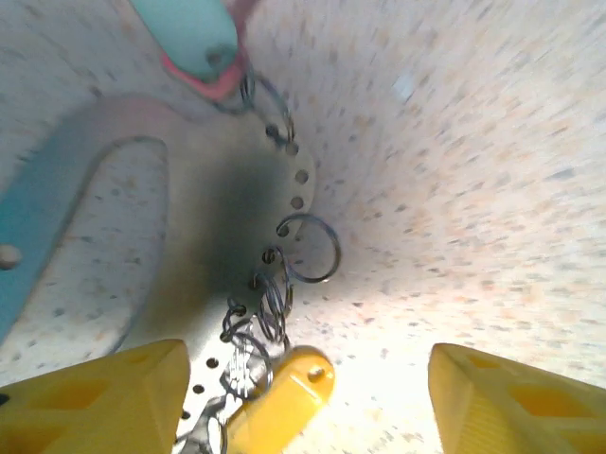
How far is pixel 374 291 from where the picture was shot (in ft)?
0.434

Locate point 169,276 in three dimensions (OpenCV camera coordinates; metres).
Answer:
(-0.044, 0.016, 0.120)

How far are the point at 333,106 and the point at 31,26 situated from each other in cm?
9.2

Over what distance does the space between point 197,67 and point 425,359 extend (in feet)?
0.427

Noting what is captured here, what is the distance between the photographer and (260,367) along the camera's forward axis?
0.422 ft

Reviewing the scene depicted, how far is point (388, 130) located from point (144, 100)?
79 millimetres

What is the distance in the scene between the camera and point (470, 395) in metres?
0.071

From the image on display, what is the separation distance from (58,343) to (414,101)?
0.142 metres

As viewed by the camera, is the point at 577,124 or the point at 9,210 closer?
the point at 9,210

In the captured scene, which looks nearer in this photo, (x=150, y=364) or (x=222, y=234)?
(x=150, y=364)

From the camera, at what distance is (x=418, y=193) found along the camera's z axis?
0.428 feet

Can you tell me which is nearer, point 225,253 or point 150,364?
point 150,364

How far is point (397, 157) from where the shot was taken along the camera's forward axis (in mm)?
128

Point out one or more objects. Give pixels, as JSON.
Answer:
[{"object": "keyring", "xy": [273, 295]}]

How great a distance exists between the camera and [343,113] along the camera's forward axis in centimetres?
12.3

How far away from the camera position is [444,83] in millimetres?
127

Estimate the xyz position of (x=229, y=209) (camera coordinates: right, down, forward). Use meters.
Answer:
(-0.024, -0.006, 0.121)

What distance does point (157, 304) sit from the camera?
0.395 ft
